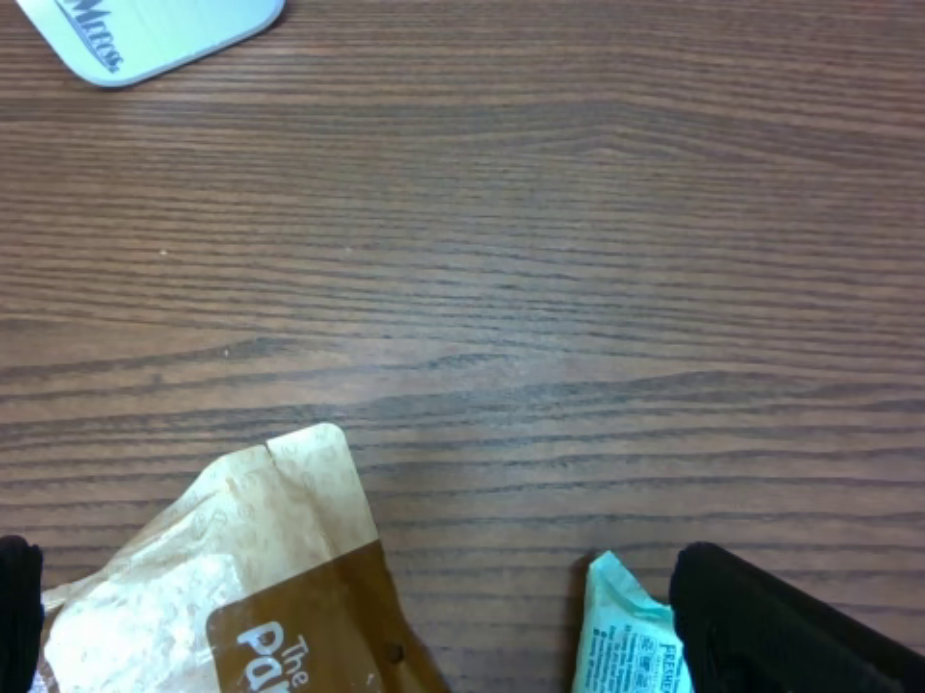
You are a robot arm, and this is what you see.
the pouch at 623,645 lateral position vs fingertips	7.2 cm to the right.
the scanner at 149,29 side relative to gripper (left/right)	Left.
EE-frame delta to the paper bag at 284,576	2.9 cm to the left / 7.7 cm down / 7.6 cm forward.
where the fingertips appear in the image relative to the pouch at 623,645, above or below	Above.
